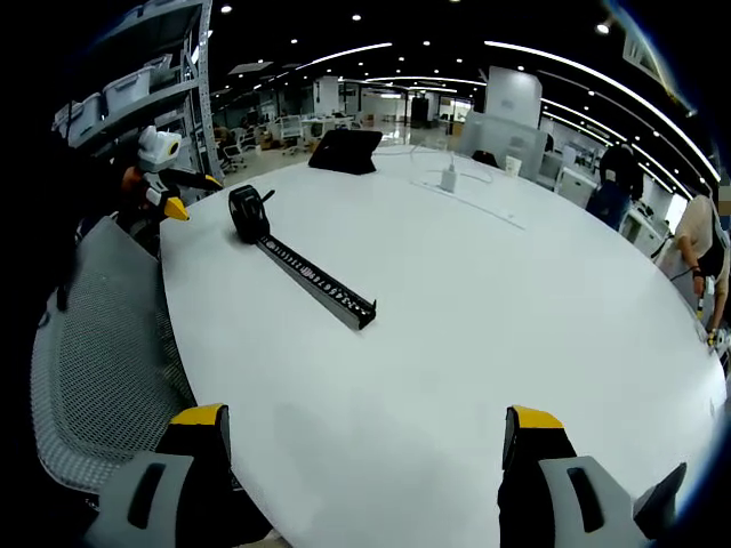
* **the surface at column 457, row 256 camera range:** 32.3 cm
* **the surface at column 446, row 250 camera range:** 33.1 cm
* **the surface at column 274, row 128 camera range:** 367.4 cm
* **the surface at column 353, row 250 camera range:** 32.8 cm
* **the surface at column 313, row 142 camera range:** 363.7 cm
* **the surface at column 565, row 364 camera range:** 19.1 cm
